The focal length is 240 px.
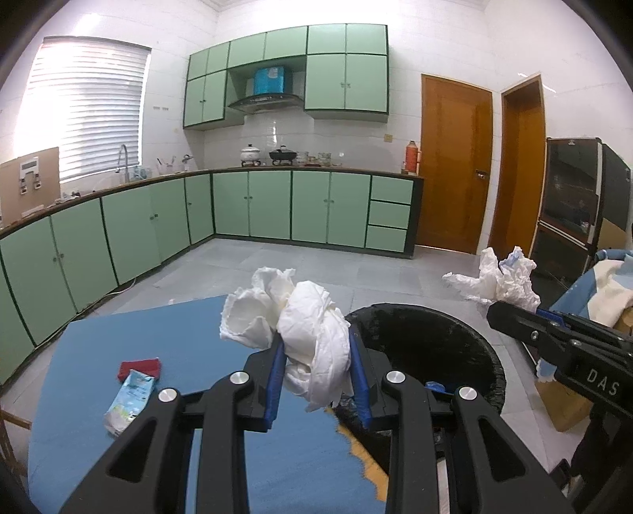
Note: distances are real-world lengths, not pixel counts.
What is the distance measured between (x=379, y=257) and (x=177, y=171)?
2.38 m

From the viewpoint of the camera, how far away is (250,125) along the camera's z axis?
241.4cm

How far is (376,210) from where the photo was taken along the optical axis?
79.61 inches

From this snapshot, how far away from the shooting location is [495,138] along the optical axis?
1.80m

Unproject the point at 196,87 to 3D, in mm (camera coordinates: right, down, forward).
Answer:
(-1369, -2067, 1922)

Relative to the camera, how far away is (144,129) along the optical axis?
5.427ft

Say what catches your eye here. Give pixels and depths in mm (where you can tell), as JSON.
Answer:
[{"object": "dark cabinet", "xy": [574, 206]}, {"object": "light blue wrapper", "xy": [131, 399], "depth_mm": 236}, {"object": "crumpled white tissue wad", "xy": [313, 336], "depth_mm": 102}, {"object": "blue mat", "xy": [99, 356]}, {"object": "black-lined trash bin", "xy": [431, 356], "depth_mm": 481}]

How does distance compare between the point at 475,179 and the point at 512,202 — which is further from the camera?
the point at 475,179

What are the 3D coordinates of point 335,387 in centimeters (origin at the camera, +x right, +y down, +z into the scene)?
(0.8, 5.2, 9.8)

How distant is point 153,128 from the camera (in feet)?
5.77

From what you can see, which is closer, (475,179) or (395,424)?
(395,424)

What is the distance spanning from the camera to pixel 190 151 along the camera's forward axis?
7.839 ft

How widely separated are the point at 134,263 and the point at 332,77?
7.530ft

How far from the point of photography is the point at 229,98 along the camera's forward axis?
2.01m

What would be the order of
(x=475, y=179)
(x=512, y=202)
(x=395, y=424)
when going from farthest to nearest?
(x=475, y=179) > (x=512, y=202) > (x=395, y=424)

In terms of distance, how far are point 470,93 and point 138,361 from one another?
10.430 feet

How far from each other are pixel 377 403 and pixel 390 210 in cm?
209.3

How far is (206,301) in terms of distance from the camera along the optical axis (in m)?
0.52
